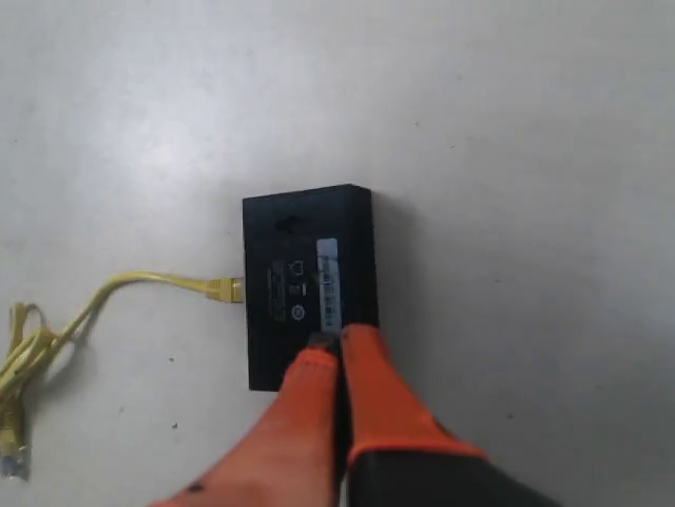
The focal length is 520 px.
Looking at this frame, should the TCP go left to align with the box at (305,283)?
=> Yes
How far does the arm still need to advance before the fingertips are even with the box at (305,283)? Round it.
=> 9 centimeters from the fingertips.
